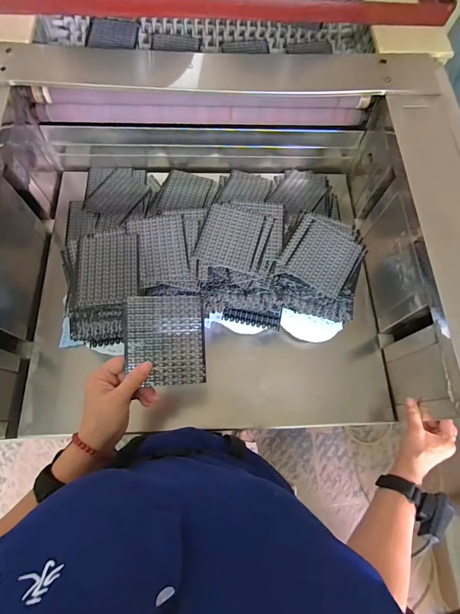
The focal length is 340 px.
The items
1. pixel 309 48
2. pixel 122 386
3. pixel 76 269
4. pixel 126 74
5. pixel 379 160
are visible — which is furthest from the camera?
pixel 126 74

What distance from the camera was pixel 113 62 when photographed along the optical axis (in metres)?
0.80

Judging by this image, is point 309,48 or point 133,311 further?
point 309,48

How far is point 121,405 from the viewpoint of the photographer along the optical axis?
40.7 centimetres

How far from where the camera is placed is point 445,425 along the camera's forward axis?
558 mm

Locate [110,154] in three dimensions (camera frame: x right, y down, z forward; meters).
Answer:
(-0.276, -0.353, 0.779)

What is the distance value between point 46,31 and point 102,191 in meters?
0.35

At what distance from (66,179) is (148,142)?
0.21 m

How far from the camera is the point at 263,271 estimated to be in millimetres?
571

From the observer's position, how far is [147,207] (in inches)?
30.22

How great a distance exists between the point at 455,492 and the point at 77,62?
1.79m

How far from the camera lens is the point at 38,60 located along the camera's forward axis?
2.308ft

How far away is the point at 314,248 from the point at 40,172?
0.58 meters

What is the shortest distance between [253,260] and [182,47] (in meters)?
0.52

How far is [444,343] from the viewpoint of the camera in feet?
1.64

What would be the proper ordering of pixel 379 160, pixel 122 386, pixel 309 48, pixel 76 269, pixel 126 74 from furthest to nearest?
pixel 126 74
pixel 309 48
pixel 379 160
pixel 76 269
pixel 122 386

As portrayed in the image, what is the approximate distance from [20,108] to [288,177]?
1.858ft

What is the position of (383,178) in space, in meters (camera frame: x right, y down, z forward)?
(0.302, -0.251, 0.660)

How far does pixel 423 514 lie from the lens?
1.618ft

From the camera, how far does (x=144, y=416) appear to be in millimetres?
779

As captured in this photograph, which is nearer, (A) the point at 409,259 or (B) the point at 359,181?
(A) the point at 409,259

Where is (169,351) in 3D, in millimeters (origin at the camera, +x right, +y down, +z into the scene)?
(-80, 59, 446)
